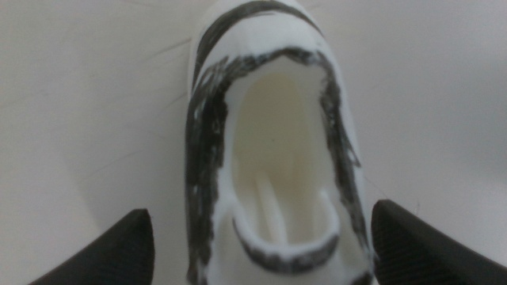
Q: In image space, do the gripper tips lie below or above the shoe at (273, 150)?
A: below
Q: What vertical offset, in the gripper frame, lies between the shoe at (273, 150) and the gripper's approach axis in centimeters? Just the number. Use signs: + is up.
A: 2.3
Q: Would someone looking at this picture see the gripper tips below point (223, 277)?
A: no
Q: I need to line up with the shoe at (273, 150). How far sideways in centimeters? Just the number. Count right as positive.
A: 0.3
